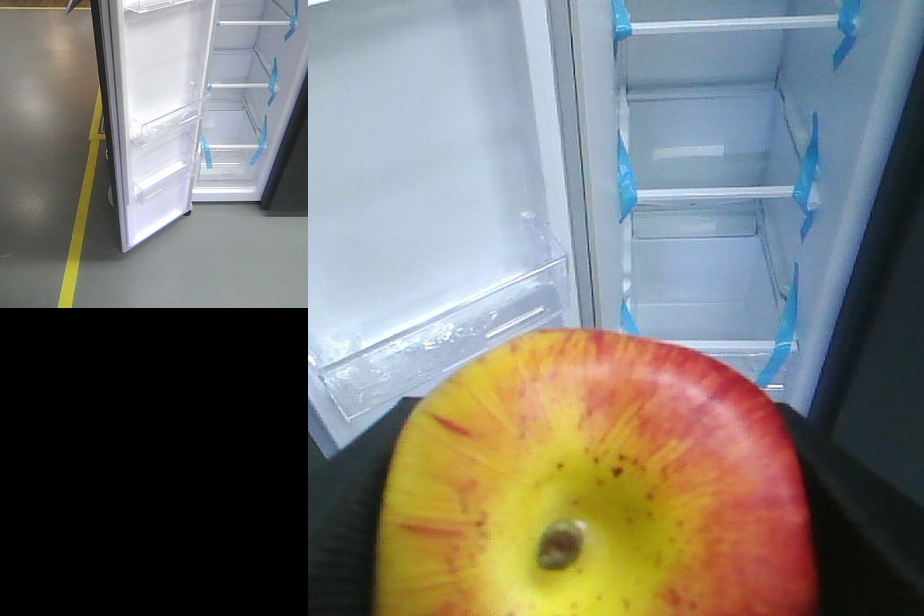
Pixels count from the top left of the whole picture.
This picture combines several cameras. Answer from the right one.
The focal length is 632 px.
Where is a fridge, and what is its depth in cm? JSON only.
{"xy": [702, 128], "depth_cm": 126.4}
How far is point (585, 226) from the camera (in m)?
0.776
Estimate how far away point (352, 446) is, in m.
0.104
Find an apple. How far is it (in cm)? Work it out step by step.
Pixel: (597, 449)
Opposite edges: (389, 472), (800, 472)
Apparent span = 800 - 389 = 411 px
Real span ≈ 5.8 cm
Depth = focal length · real span / apparent span = 632 · 5.8 / 411 = 8.9 cm
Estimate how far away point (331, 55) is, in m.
0.499
